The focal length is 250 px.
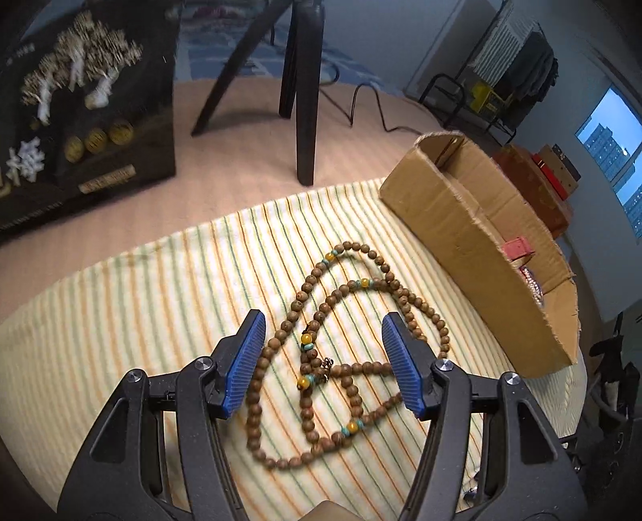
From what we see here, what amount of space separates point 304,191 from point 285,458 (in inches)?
7.47

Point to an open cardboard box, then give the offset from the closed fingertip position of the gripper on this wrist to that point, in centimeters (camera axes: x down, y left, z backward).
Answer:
(462, 225), offset (-5.5, -10.1, -2.6)

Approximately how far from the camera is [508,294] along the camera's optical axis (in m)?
0.148

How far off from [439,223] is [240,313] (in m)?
0.154

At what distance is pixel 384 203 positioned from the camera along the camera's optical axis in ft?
0.708

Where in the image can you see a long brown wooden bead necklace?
(346, 370)

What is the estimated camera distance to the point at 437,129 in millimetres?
432

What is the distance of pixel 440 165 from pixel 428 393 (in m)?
0.299

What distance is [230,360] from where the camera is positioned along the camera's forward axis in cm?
7.7

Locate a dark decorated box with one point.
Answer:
[80, 112]

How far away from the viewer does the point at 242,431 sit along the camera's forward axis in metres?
0.094

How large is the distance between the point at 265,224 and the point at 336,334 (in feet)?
0.274

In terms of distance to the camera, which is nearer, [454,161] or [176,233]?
[176,233]

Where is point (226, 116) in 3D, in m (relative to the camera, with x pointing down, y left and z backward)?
(-0.148, 0.103, -0.225)

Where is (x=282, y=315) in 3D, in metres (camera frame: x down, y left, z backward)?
(0.035, 0.022, -0.134)

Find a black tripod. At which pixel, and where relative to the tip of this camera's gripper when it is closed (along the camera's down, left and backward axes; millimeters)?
(301, 88), offset (-158, 15, -25)

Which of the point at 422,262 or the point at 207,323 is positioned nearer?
the point at 207,323

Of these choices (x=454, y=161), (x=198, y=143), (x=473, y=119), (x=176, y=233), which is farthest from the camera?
(x=473, y=119)

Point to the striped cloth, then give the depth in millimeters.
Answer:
(141, 313), 105 millimeters

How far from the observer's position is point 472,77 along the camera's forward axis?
138.5 cm

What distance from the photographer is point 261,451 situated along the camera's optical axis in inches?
3.52

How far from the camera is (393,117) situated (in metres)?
0.362
